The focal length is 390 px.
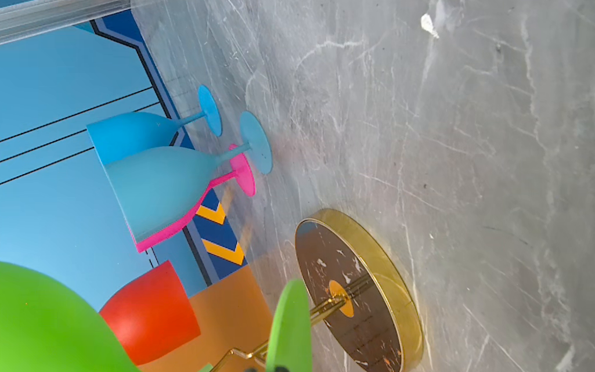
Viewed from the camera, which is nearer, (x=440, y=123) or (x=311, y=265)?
(x=440, y=123)

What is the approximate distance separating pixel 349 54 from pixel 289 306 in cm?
19.6

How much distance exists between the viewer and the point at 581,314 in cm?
20.3

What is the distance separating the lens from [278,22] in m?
0.321

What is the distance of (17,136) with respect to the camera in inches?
26.89

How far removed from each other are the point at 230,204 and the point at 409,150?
462 millimetres

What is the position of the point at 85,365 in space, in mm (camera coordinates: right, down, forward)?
(-51, 40, 92)

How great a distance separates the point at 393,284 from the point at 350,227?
0.178 feet

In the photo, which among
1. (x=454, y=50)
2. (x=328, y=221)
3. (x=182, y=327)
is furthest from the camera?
(x=182, y=327)

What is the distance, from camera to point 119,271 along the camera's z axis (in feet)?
2.274

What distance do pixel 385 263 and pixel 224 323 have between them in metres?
0.497

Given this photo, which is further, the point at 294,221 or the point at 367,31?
the point at 294,221

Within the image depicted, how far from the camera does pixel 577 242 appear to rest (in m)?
0.189

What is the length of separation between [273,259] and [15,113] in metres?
0.554

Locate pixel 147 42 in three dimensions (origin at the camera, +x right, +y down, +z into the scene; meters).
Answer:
(-0.300, -0.269, 0.745)

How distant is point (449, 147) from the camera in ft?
0.744

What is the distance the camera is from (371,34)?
0.790ft

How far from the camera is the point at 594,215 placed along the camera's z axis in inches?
7.02

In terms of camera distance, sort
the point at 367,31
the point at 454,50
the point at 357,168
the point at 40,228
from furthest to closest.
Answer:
the point at 40,228 → the point at 357,168 → the point at 367,31 → the point at 454,50

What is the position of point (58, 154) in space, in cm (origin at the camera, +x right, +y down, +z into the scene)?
(-45.2, -5.7, 70.1)

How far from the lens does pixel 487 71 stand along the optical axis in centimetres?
19.0

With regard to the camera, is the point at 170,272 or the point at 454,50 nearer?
the point at 454,50

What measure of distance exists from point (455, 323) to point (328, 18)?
0.709 feet
